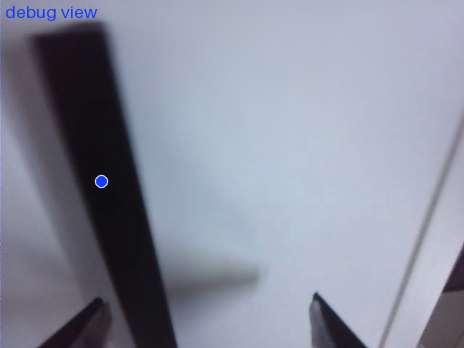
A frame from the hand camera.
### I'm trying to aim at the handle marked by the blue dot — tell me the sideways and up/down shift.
left 2.8 centimeters / up 3.4 centimeters

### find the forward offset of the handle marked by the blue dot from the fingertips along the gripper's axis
~1.3 centimeters

